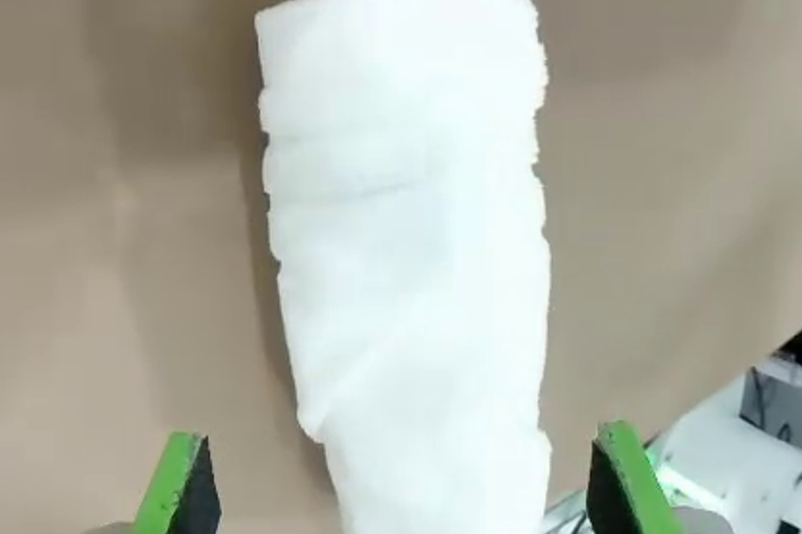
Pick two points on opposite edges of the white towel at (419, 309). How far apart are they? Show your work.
Actual span ≈ 8.4 cm
Opposite edges: (282, 317), (547, 302)
Span in the image = sqrt((547 - 282)^2 + (317 - 302)^2) = 265 px
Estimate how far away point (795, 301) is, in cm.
51.4
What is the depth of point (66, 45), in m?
0.19
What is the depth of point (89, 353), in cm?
21.1
